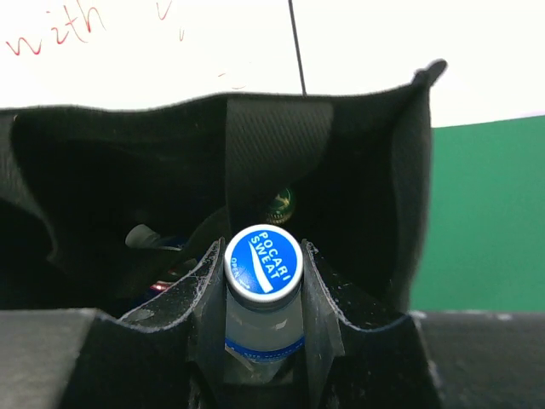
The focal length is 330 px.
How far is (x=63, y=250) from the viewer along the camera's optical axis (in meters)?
0.162

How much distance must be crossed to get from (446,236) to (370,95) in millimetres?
313

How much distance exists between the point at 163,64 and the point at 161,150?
0.249 m

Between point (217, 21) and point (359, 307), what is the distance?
14.90 inches

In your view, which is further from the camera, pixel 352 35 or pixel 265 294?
pixel 352 35

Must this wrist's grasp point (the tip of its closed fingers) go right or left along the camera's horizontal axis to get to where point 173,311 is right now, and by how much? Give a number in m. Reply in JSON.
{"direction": "left", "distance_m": 0.021}

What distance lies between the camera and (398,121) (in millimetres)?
150

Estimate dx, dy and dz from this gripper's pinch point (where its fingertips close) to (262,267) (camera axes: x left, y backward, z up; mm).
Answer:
(1, 27, -2)

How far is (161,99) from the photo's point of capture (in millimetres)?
386

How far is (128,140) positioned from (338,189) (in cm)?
13.0

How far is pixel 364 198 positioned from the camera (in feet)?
0.623

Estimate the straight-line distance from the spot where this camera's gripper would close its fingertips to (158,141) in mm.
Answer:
71

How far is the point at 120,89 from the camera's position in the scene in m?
0.363

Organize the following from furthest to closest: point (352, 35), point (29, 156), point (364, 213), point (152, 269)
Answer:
point (352, 35) → point (152, 269) → point (364, 213) → point (29, 156)

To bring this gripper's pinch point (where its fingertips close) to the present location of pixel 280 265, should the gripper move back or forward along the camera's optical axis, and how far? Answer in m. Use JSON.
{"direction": "back", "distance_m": 0.030}

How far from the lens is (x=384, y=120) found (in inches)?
5.95

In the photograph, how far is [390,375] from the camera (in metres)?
0.030

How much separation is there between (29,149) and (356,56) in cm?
46.3

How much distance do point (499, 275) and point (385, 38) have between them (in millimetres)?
372

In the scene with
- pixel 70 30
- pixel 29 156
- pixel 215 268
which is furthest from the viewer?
pixel 70 30

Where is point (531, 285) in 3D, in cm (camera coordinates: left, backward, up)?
(-27.4, -34.6, -8.5)

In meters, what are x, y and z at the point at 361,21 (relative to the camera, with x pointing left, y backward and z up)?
(-0.128, -0.466, 0.259)

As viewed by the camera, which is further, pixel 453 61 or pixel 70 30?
pixel 453 61

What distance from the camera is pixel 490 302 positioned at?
0.349 m

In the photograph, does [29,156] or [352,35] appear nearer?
[29,156]

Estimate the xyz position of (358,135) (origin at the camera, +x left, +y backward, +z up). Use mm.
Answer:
(-42, -162, 34)

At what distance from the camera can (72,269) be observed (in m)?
0.170
